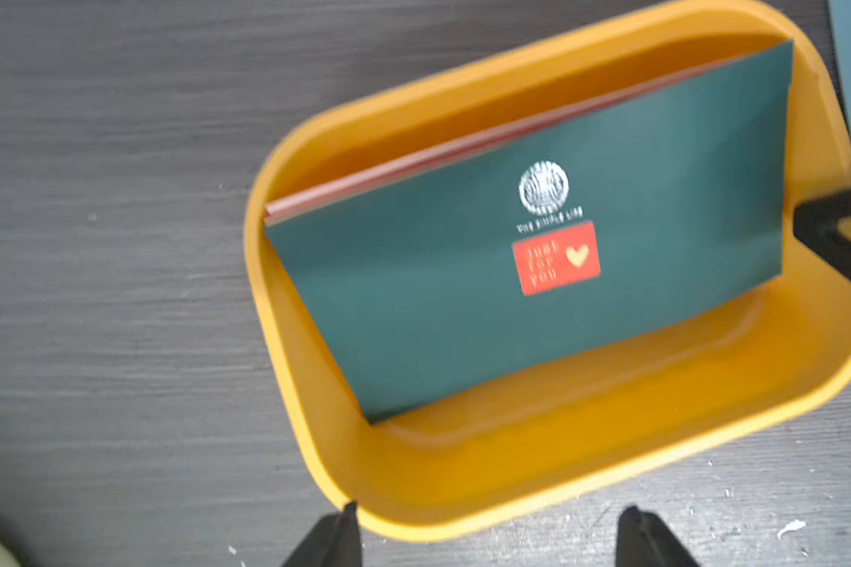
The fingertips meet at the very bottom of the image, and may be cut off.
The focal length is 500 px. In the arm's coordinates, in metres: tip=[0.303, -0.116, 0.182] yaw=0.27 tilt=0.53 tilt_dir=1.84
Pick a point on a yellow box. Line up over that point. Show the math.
Yellow box: pixel (587, 419)
Spot straight below the gripper: (475, 391)
Offset right in the picture ≈ 0.052 m
Offset up in the picture ≈ -0.008 m
Picture right, in the arm's axes = (cos(yaw), sin(yaw)) = (cos(0.27), sin(0.27)) = (0.964, 0.267)
Picture up, in the arm's axes = (-sin(yaw), cos(yaw)) = (-0.267, 0.964)
Move = offset right × picture right + offset up × picture up = 0.052 × (0.964, 0.267) + (-0.008) × (-0.267, 0.964) = (0.052, 0.006) m
Target = tip + move = (0.303, -0.116) + (0.052, 0.006) = (0.355, -0.110) m
Length of the move = √(0.052² + 0.006²) = 0.052 m
Lined up before moving (within 0.02 m)? 0.052 ≥ 0.02, so no
